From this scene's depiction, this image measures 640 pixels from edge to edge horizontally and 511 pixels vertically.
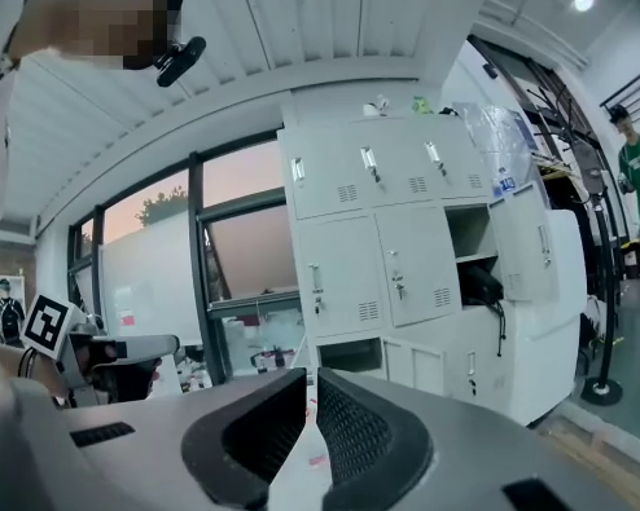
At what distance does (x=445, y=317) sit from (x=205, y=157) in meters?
2.233

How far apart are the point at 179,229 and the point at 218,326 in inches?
37.58

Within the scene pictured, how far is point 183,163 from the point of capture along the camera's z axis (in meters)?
1.620

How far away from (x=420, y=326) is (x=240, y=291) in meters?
1.320

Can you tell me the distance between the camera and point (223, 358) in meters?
1.432

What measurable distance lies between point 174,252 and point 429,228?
1.913m

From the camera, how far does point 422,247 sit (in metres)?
0.693

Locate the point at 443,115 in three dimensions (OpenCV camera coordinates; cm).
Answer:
(60.6, -69.0, 77.1)

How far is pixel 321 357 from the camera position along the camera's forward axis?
1038mm

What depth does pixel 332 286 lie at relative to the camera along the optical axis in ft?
2.272

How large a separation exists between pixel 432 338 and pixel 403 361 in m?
0.169

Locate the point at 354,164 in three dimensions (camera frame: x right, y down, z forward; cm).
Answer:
(13.9, -36.5, 75.3)

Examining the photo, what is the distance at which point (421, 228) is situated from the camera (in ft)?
2.307

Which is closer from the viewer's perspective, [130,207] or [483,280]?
[483,280]

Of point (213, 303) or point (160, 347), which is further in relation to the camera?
point (213, 303)

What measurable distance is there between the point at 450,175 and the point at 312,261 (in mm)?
686

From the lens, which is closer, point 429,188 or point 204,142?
point 429,188

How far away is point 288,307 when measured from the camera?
137.0 centimetres

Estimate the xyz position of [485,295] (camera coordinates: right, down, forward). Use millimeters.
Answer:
(686, 151, 668)

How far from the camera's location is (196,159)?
62.63 inches

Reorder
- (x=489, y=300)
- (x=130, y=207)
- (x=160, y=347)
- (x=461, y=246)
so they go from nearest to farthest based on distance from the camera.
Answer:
(x=160, y=347), (x=489, y=300), (x=461, y=246), (x=130, y=207)

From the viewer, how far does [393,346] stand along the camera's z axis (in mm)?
616

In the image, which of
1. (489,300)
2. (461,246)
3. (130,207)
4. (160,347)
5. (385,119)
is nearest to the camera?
(160,347)
